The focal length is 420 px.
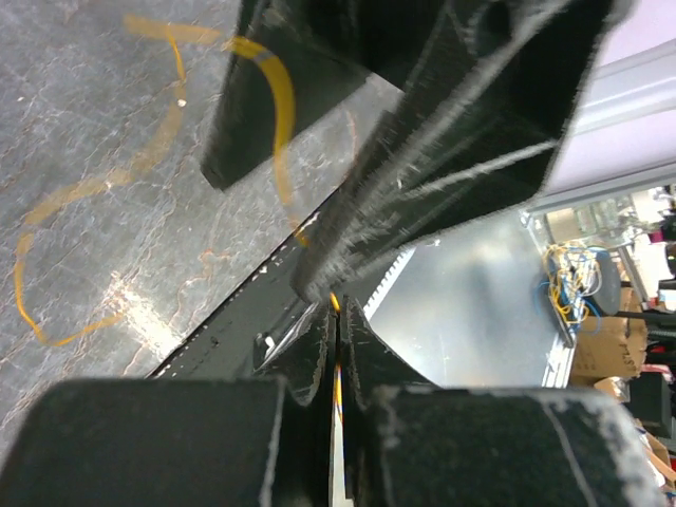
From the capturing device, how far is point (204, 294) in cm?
33.7

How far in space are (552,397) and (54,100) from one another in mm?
356

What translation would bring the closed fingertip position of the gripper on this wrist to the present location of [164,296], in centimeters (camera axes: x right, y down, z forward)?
(-13.5, 1.3, 16.6)

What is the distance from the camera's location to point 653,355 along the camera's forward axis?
3.586 m

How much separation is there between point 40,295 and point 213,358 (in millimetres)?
127

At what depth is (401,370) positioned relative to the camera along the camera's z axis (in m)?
0.083

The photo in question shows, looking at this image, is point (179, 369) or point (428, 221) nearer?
point (428, 221)

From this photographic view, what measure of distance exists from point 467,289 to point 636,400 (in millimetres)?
2864

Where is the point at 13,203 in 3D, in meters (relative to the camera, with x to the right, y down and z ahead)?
(-0.211, -0.033, 0.261)

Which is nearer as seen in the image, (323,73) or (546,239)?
(323,73)

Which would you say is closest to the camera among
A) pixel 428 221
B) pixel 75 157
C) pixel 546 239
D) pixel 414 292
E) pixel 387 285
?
pixel 428 221

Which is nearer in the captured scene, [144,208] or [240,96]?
[240,96]

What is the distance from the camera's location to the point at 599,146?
67.6cm

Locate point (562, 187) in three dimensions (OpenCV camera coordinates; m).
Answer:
(0.398, -0.122, 0.752)

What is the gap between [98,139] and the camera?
0.991ft

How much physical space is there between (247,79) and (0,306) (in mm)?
232

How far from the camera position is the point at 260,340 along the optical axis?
14.25 inches

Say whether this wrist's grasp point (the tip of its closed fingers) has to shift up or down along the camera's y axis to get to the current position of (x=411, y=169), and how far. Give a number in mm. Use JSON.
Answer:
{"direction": "up", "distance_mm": 40}

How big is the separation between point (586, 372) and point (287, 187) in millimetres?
2817

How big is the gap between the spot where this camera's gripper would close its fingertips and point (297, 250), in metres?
0.264

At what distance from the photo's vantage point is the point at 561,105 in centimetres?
10.1

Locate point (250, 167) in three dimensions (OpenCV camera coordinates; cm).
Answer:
(-3.4, -3.2, 15.2)

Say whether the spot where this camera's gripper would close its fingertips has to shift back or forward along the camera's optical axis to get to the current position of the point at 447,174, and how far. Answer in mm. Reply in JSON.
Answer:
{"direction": "back", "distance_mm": 40}

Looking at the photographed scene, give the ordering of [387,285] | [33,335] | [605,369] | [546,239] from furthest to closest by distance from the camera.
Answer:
[605,369]
[546,239]
[387,285]
[33,335]

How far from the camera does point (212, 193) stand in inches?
14.05

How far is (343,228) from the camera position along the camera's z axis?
0.105m
